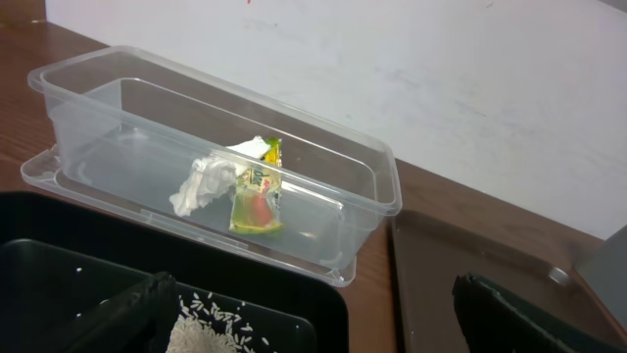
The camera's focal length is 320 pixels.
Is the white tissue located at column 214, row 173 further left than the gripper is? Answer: yes
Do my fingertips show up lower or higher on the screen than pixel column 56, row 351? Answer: higher
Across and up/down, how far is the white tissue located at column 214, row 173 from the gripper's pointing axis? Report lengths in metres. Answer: 0.084 to the left, 0.041 down
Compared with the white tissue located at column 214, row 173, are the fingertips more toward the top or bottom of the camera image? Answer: bottom
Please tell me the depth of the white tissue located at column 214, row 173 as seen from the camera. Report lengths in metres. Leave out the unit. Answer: 0.265
